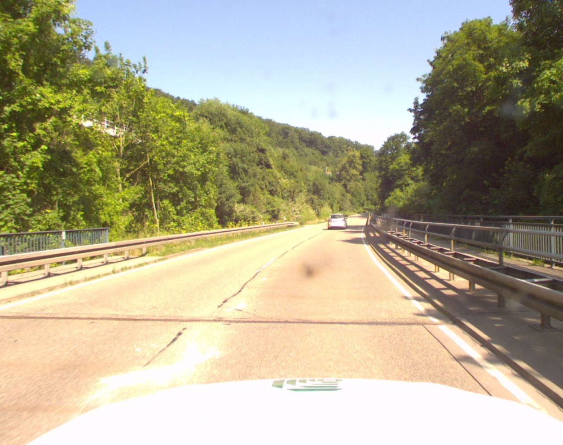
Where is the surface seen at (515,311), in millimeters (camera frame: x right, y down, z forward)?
(3336, 1249, 6073)

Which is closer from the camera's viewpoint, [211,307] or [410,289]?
[211,307]

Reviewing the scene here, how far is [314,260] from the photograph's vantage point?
14.3m

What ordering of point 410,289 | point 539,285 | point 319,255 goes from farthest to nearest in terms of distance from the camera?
point 319,255 > point 410,289 > point 539,285

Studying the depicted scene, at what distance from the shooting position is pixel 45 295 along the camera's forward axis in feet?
28.3

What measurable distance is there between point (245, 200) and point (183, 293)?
46553 millimetres

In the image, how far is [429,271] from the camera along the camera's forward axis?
10462 millimetres

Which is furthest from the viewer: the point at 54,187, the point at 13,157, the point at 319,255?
the point at 319,255

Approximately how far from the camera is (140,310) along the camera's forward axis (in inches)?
282

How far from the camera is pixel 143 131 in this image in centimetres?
2312

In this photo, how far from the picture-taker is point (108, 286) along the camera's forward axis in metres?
9.59

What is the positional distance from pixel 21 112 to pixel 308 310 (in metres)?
10.3

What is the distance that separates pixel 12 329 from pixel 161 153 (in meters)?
18.4

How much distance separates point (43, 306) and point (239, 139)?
52659 millimetres

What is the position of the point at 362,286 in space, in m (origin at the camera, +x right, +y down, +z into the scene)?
(1.76, 1.33, 9.24)

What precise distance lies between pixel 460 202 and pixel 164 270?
2322 centimetres

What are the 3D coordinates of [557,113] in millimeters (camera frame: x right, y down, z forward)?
(12461, -4862, 18971)

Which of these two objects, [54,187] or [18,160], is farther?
[54,187]

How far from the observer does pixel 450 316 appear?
6355 millimetres

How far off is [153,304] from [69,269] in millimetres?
5039

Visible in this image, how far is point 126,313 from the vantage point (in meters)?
6.94

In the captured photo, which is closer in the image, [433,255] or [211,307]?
[211,307]

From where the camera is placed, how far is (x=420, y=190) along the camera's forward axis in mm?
75628
